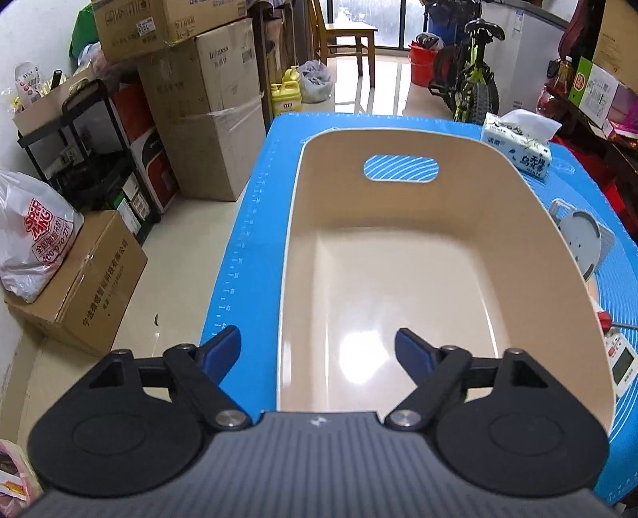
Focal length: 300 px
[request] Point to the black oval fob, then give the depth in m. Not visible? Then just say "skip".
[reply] skip
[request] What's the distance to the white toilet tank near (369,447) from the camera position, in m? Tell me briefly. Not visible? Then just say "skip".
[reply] skip
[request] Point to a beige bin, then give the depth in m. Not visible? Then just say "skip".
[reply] (399,279), 0.29 metres
